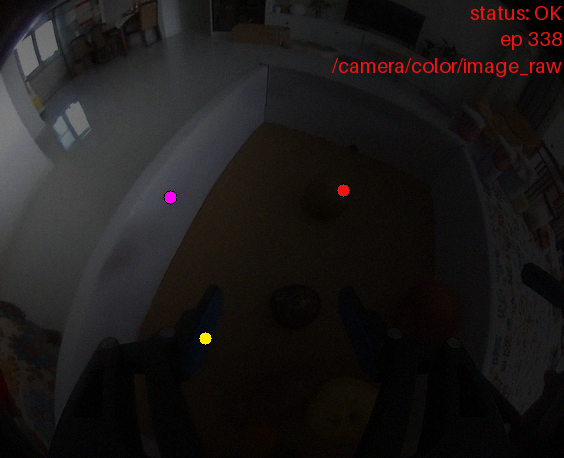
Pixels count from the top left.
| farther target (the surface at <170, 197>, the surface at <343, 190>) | surface at <343, 190> |
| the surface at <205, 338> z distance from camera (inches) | 3.3 |
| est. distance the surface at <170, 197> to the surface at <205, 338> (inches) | 4.6 |
